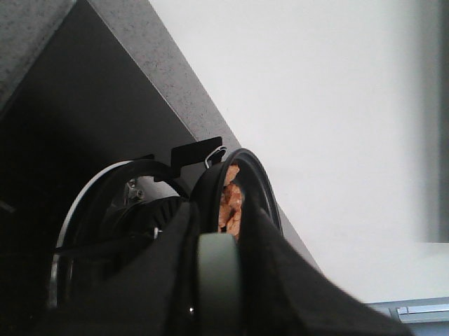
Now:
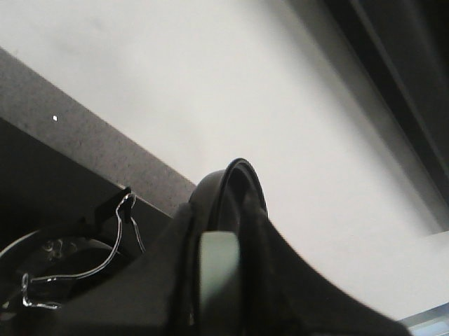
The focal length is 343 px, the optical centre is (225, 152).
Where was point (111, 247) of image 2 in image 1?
[180, 195]
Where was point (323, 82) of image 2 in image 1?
[418, 76]
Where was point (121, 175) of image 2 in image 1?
[184, 115]
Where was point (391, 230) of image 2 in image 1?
[395, 230]
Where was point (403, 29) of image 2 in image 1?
out of view
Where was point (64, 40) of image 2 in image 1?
out of view
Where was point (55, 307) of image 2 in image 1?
hidden
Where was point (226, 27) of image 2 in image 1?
out of view
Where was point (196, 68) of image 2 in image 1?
[300, 22]
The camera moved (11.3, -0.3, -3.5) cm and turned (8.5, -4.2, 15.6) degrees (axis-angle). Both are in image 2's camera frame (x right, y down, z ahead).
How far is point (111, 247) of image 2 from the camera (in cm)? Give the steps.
Match in image 1: (180, 195)
Lens distortion: small
With the camera's turn undone = (180, 195) rotated by (-8.5, 4.2, -15.6) degrees = (225, 255)
Parallax in x = 225 - 111 = 114 px
Pixels from centre = 225 - 225 = 0 px
Depth = (focal length × move right - pixels from centre × move ahead) / parallax = (343 × 11.3 - 0 × (-3.5)) / 114 = (3875.9 - 0) / 114 = 3875.9 / 114 = 34.0 cm
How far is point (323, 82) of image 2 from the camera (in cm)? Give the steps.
Match in image 1: (418, 76)
Lens distortion: small
With the camera's turn undone = (418, 76) rotated by (-8.5, 4.2, -15.6) degrees = (424, 73)
Parallax in x = 424 - 323 = 101 px
Pixels from centre = 424 - 225 = 199 px
Depth = (focal length × move right - pixels from centre × move ahead) / parallax = (343 × 11.3 - 199 × (-3.5)) / 101 = (3875.9 - (-696.5)) / 101 = 4572.4 / 101 = 45.3 cm
